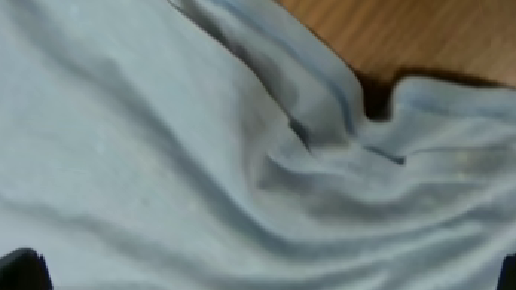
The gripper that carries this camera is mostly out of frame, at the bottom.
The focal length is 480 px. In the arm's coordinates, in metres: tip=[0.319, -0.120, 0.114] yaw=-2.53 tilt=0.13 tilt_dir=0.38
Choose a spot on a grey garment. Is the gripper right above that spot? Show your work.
Grey garment: at (73, 101)
Spot straight below the gripper: (308, 72)
Gap right in the image ≈ -0.109 m
Gap up in the image ≈ -0.020 m
Image right, in the arm's axes = (cos(yaw), sin(yaw)) = (cos(-2.53), sin(-2.53)) = (-0.819, -0.574)
Image up, in the arm's axes = (-sin(yaw), cos(yaw)) = (0.574, -0.819)
Move = gap right · image right + gap up · image up = -0.109 · (-0.819, -0.574) + (-0.020) · (0.574, -0.819) = (0.078, 0.079) m
New position = tip + move = (0.319, -0.120) + (0.078, 0.079) = (0.397, -0.041) m
Length of the move = √(0.078² + 0.079²) = 0.111 m
Lined up (within 0.02 m)? 0.111 ≥ 0.02, so no
